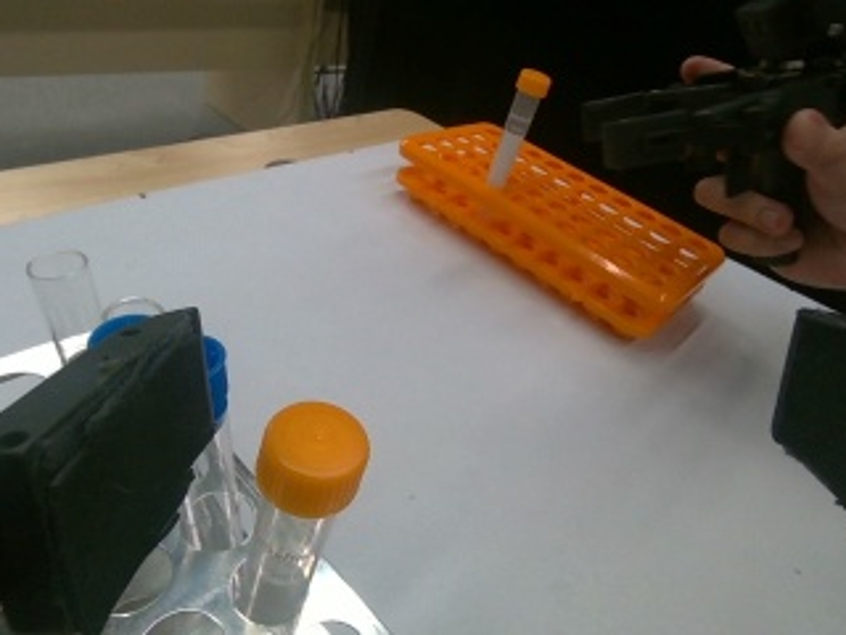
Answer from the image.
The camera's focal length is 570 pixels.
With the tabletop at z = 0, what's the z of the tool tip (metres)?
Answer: ~0.147 m
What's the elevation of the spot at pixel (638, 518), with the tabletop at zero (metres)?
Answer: ~0.000 m
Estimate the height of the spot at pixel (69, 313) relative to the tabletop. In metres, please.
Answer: ~0.097 m
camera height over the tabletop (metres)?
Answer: ~0.216 m
